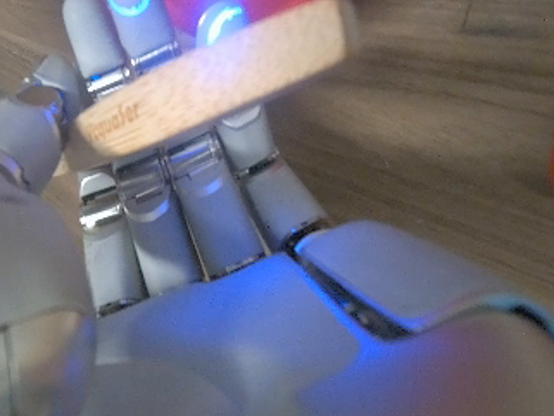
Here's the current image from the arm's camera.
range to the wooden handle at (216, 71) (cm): 9.5
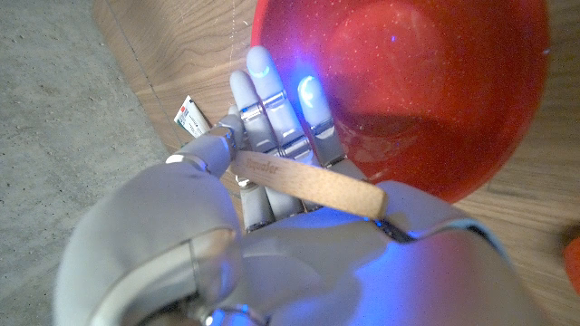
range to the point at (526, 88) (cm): 7.4
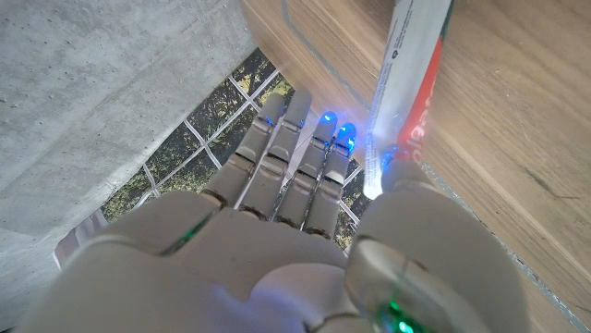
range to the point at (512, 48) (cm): 13.7
